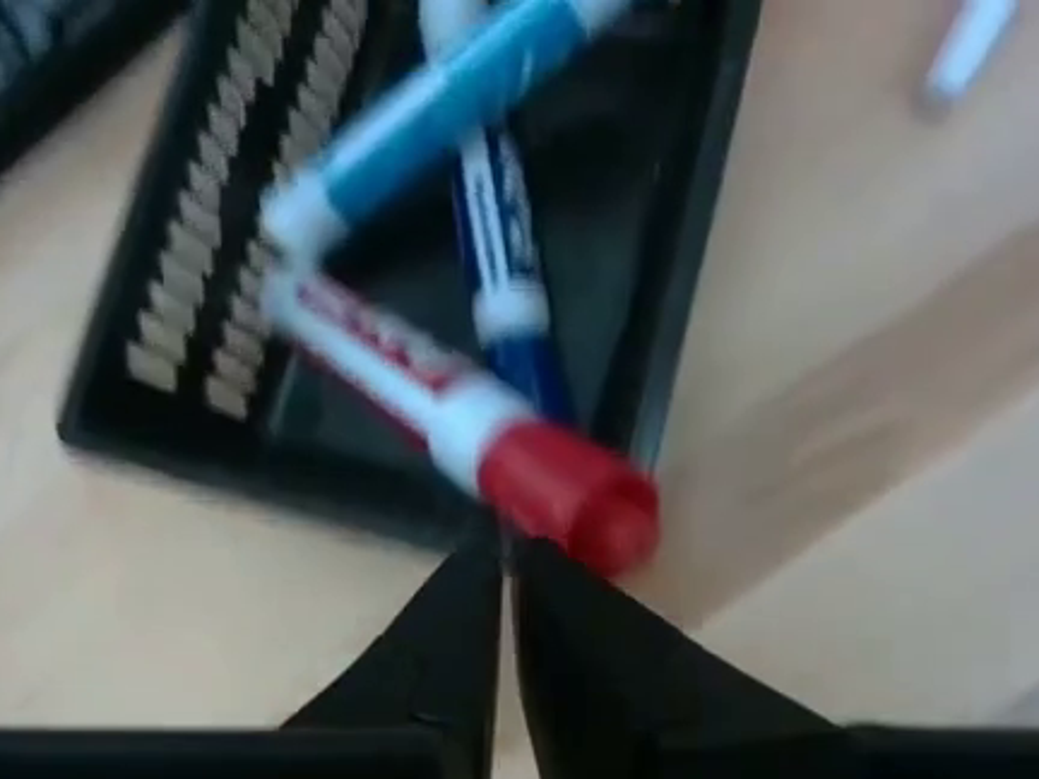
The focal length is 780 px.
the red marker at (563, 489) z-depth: 4.3 inches
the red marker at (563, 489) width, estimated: 0.7 inches
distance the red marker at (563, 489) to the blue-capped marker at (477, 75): 3.9 inches
